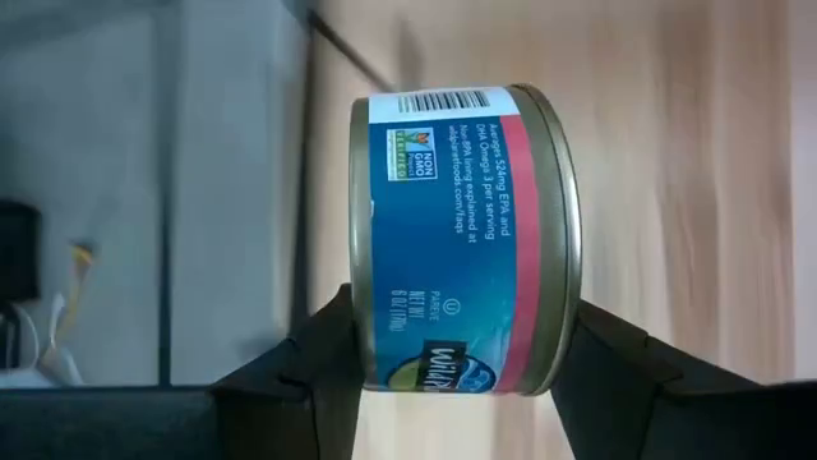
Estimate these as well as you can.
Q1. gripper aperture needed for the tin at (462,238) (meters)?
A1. 0.044

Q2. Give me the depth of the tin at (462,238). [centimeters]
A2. 7.8

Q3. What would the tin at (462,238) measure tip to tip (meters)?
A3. 0.070

